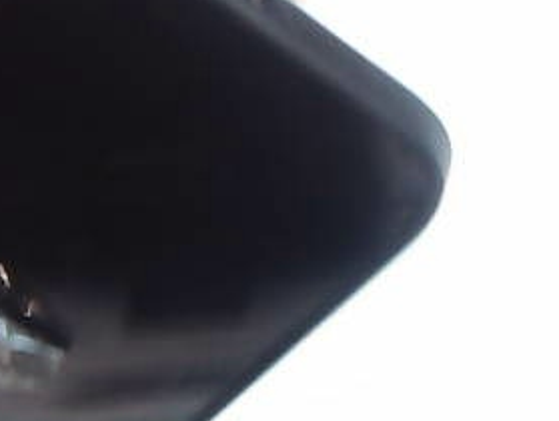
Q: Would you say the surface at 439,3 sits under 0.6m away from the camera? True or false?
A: true
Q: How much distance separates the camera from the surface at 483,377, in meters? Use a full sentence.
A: The z-distance from the camera to the surface at 483,377 is 0.257m.
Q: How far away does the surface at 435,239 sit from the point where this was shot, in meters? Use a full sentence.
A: Seen from the camera, the surface at 435,239 lies at a depth of 0.278m.
